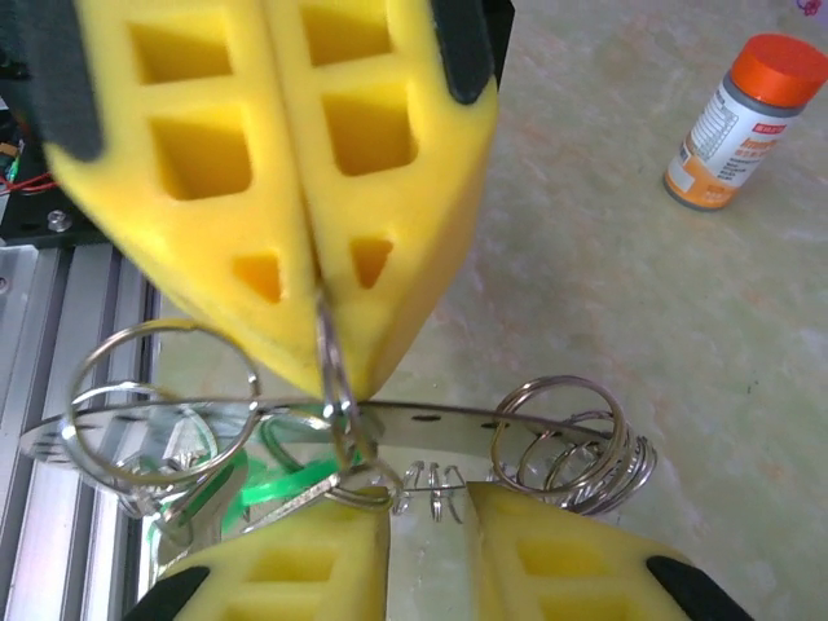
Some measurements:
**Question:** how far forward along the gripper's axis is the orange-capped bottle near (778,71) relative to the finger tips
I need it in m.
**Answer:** About 0.258 meters.

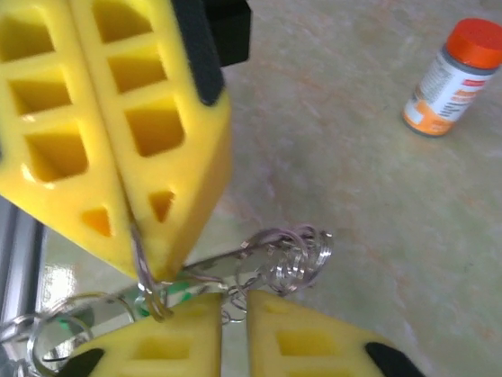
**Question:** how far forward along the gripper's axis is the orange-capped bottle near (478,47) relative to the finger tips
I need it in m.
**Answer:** About 0.242 meters.

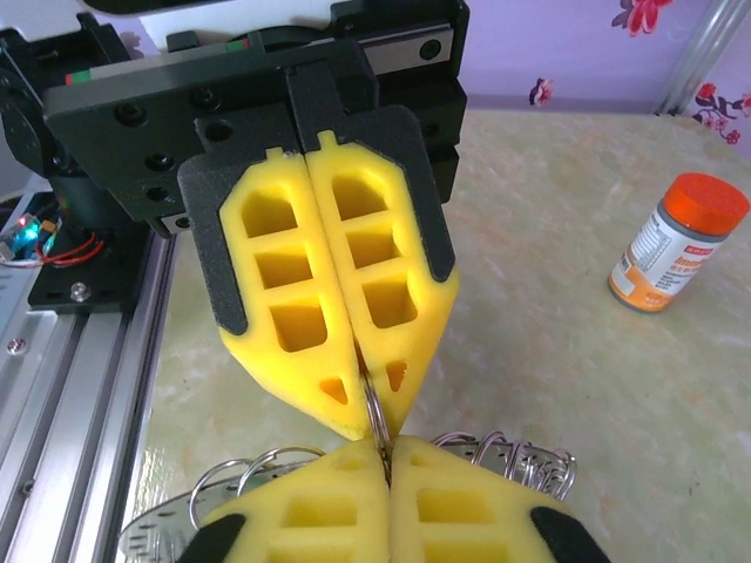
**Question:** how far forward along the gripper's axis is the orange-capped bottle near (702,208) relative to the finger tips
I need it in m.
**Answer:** About 0.238 meters.

